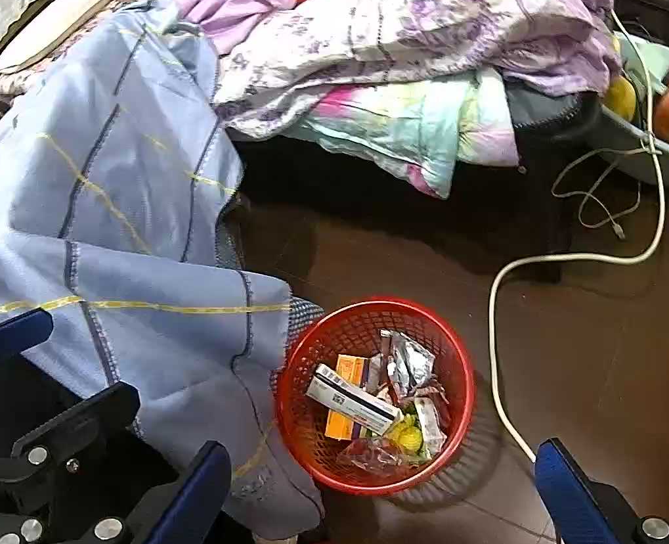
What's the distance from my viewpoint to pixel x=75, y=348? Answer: About 21.6 cm.
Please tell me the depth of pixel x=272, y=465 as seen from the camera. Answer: About 33.2 cm.
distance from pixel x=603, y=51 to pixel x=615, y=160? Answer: About 30.6 cm.
